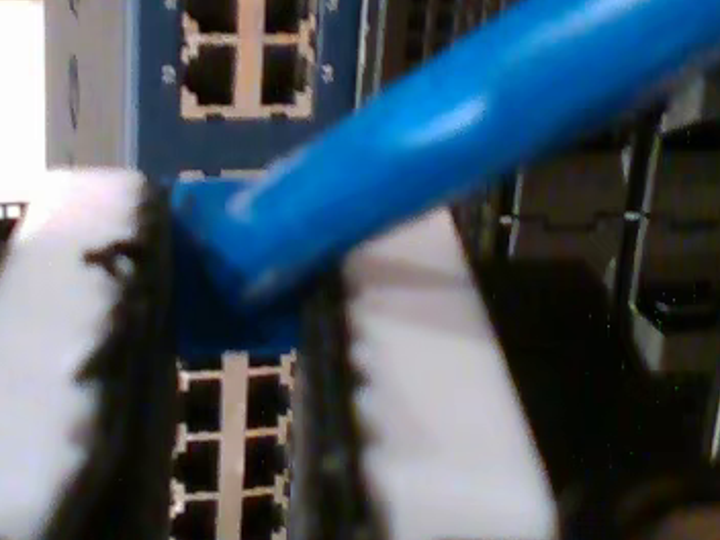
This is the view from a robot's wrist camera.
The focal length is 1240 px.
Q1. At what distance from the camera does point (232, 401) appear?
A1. 10.1 inches

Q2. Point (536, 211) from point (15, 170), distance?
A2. 95.6 inches

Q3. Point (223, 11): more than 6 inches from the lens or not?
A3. Yes

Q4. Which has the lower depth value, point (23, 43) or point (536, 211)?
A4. Point (536, 211)

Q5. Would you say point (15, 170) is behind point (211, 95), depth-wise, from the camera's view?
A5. Yes

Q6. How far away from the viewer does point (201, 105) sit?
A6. 9.3 inches

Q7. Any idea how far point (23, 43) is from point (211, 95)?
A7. 95.1 inches

